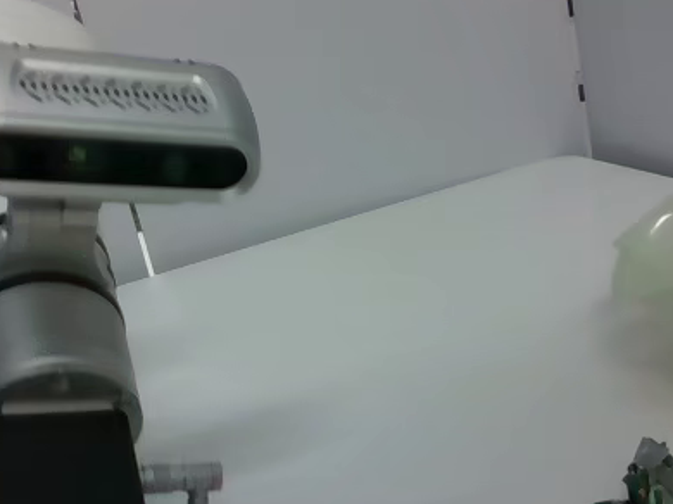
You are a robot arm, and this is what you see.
how far is the point at (183, 214) from the pale grey wall at (327, 19) in real life
Around 19.6 centimetres
Give me the depth of the pale grey wall at (327, 19).
Around 85.0 centimetres
Say which is more distant from the camera: the point at (290, 318) or the point at (654, 387).
The point at (290, 318)
How far away does the point at (50, 352) sit from the point where this was shot?
Around 32.4 centimetres
Please give distance of the point at (475, 266) from the point at (654, 387).
Around 23.0 centimetres
The point at (475, 266) or the point at (566, 88): which one is nearer the camera?
The point at (475, 266)
what depth is the point at (604, 45) at
Around 87.3 centimetres
Say how far the point at (566, 88) is from the point at (604, 45).
Around 6.2 centimetres
